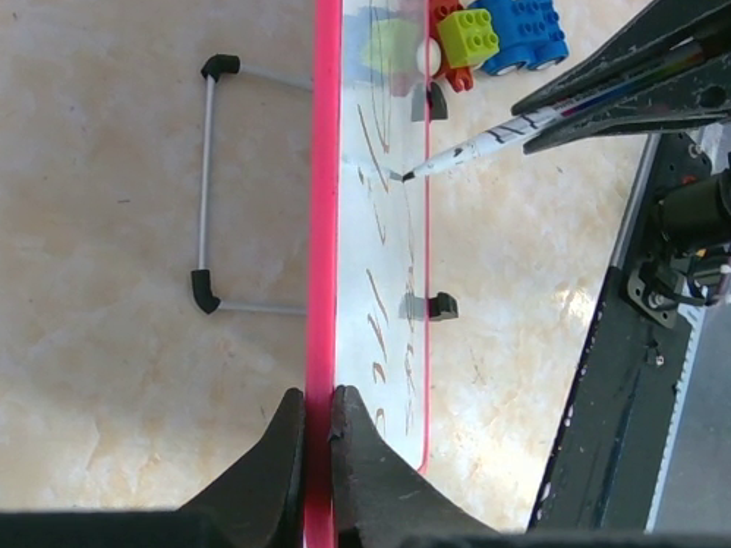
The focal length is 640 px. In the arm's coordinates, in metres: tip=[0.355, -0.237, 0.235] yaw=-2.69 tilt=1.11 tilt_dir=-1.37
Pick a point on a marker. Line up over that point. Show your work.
Marker: pixel (511, 131)
Going straight down, the gripper lands at: (141, 420)
Error right in the image ≈ 0.117 m
Error up in the image ≈ 0.120 m
Image right, in the arm's axes = (cos(yaw), sin(yaw)) = (cos(-2.69), sin(-2.69)) = (-0.900, -0.436)
Image up, in the arm's axes = (-sin(yaw), cos(yaw)) = (0.436, -0.900)
Move = error right × image right + error up × image up = 0.117 × (-0.900, -0.436) + 0.120 × (0.436, -0.900) = (-0.053, -0.159) m
New position = tip + move = (0.355, -0.237) + (-0.053, -0.159) = (0.302, -0.396) m
Length of the move = √((-0.053)² + (-0.159)²) = 0.168 m
Lined up before moving (within 0.02 m)? 0.168 ≥ 0.02, so no
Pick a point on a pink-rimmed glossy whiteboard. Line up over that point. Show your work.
Pink-rimmed glossy whiteboard: pixel (344, 295)
Going straight down, the gripper lands at: (141, 420)
Error right in the image ≈ 0.004 m
Error up in the image ≈ 0.025 m
Image right, in the arm's axes = (cos(yaw), sin(yaw)) = (cos(-2.69), sin(-2.69)) = (-0.900, -0.436)
Image up, in the arm's axes = (-sin(yaw), cos(yaw)) = (0.436, -0.900)
Move = error right × image right + error up × image up = 0.004 × (-0.900, -0.436) + 0.025 × (0.436, -0.900) = (0.007, -0.024) m
New position = tip + move = (0.355, -0.237) + (0.007, -0.024) = (0.362, -0.261) m
Length of the move = √(0.007² + (-0.024)²) = 0.025 m
Lined up before moving (within 0.02 m)? 0.025 ≥ 0.02, so no
